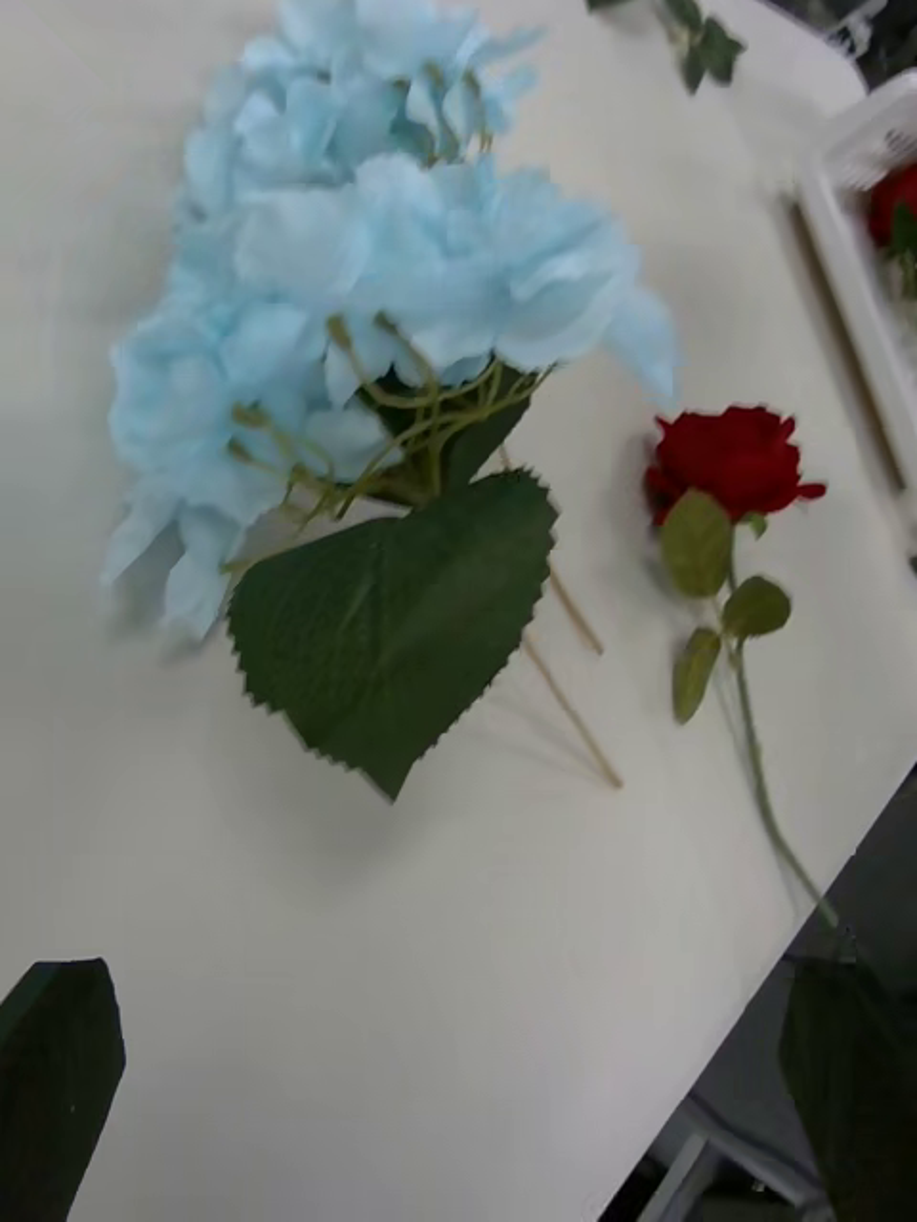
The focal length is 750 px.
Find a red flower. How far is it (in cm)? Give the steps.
Position in the image: (746, 461)
Edge pixels: (645, 476), (800, 452)
Span in pixels = √((800 - 645)² + (476 - 452)²) = 157 px
Real span ≈ 8.3 cm
Depth = focal length × real span / span in pixels = 750 × 8.3 / 157 = 39.6 cm
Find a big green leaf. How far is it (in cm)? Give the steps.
Position in the image: (373, 646)
Edge pixels: (291, 720), (496, 476)
Span in pixels = √((496 - 291)² + (720 - 476)²) = 319 px
Real span ≈ 8.3 cm
Depth = focal length × real span / span in pixels = 750 × 8.3 / 319 = 19.5 cm
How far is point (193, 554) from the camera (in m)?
0.22
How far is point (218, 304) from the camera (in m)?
0.19
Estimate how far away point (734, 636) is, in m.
0.42
